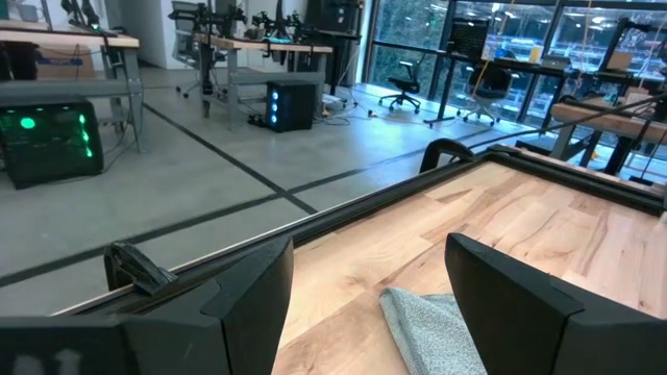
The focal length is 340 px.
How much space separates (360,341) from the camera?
0.280 meters

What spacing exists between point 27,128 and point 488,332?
2.732 m

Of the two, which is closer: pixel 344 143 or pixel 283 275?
pixel 283 275

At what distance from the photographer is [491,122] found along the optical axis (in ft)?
15.571

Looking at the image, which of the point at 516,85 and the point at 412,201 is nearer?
the point at 412,201

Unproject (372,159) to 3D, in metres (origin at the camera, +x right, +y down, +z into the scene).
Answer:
(0.331, -0.289, 3.146)

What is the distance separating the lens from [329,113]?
4.310 meters

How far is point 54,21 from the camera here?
2.312 meters

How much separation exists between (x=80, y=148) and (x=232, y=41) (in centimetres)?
154.8

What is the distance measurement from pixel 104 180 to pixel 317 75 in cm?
228.1

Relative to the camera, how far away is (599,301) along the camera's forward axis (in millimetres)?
63

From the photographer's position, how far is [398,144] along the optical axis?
144.74 inches

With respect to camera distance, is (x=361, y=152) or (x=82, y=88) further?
(x=361, y=152)

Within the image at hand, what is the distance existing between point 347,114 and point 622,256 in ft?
14.061

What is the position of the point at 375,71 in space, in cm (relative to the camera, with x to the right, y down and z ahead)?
(63.3, -196.0, 551.8)

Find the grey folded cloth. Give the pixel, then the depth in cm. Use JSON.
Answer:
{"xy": [433, 333], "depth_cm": 26.8}

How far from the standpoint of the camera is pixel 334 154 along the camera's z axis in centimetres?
314.8

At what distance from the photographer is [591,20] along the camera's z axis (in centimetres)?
384.5
